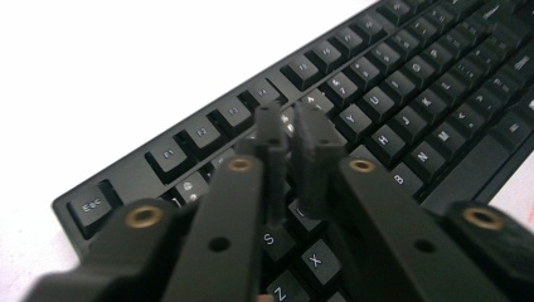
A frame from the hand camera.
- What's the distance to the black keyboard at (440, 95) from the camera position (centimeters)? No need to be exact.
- 15 cm.
